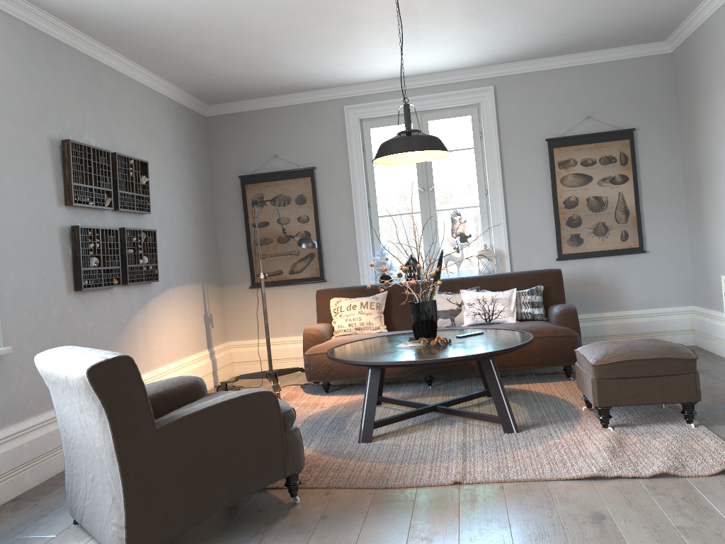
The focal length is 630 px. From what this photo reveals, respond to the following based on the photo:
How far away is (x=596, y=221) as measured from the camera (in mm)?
5773

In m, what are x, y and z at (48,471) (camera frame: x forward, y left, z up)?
(3.52, 1.76, -1.14)

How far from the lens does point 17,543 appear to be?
265 cm

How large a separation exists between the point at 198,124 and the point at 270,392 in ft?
13.8

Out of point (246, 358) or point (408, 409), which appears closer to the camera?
point (408, 409)

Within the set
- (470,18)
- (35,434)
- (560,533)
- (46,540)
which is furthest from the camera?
(470,18)

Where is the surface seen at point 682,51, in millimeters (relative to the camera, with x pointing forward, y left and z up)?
(5415, -2763, 1867)

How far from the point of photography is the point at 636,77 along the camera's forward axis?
18.8 feet

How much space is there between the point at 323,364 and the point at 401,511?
7.70 feet

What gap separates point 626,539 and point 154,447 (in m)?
1.71

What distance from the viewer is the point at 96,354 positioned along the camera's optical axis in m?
2.36

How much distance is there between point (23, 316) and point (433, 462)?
2.38m

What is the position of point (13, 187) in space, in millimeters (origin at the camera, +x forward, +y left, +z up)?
(3516, 1953, 451)

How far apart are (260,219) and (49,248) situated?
267 cm

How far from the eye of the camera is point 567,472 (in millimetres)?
2819

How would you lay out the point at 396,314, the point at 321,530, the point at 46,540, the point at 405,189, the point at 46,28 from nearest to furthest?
the point at 321,530, the point at 46,540, the point at 46,28, the point at 396,314, the point at 405,189

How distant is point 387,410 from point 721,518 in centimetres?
230

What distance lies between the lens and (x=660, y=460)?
2.82 m

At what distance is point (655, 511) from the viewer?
238 cm

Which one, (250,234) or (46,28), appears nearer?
(46,28)

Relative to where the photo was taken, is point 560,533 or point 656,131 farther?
point 656,131

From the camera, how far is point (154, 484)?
231 centimetres

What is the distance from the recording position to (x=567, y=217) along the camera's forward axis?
581 cm
